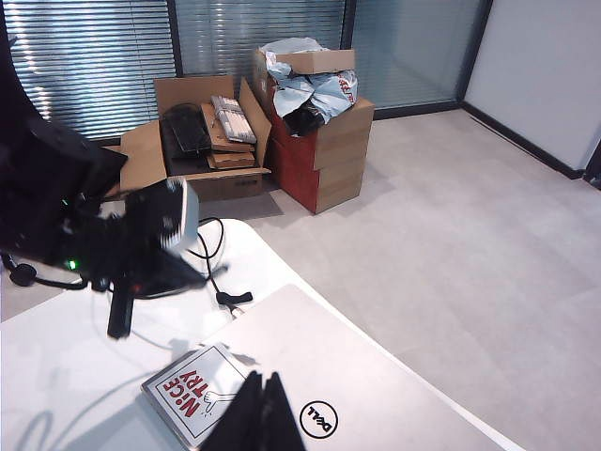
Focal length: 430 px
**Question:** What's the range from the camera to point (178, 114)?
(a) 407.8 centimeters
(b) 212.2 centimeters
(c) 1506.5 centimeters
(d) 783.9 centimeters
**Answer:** b

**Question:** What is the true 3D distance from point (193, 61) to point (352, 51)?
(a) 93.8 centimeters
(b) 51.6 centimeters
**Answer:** a

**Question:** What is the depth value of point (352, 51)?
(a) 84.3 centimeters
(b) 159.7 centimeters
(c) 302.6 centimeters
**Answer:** b

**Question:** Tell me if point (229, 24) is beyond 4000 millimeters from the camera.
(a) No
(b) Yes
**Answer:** a

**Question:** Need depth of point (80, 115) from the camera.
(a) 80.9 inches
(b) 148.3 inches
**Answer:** a

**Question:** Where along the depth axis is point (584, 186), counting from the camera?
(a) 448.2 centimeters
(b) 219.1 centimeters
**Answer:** b

